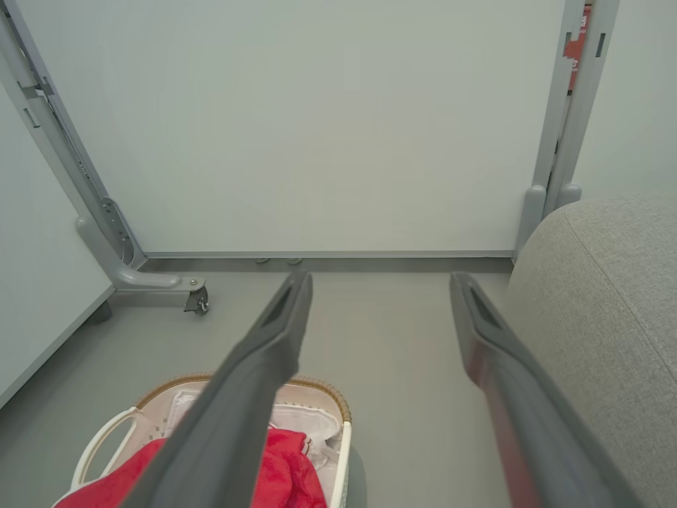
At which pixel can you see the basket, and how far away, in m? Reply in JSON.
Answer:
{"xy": [319, 384], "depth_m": 0.456}

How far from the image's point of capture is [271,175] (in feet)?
2.481

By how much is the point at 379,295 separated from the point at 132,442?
517mm

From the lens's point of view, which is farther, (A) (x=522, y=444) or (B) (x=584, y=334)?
(B) (x=584, y=334)

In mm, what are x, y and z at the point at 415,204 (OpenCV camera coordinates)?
(167, -107, 735)

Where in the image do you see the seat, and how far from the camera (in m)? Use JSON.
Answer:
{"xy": [657, 318], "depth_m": 0.250}

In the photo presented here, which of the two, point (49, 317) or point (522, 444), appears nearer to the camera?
point (522, 444)

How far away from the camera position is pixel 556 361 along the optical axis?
0.326 meters

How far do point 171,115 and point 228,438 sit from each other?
791mm

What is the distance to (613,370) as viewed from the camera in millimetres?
256

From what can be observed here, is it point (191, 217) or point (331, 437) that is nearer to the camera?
point (331, 437)

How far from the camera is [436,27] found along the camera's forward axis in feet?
1.810

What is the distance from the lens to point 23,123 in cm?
63.5

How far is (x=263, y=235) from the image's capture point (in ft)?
2.791

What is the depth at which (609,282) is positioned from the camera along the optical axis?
0.299 metres

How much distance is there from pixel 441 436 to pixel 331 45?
0.669m

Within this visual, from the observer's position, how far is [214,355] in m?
0.724

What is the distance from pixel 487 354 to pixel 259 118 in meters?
0.704

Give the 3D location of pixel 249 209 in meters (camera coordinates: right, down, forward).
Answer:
(-0.203, -0.103, 0.815)
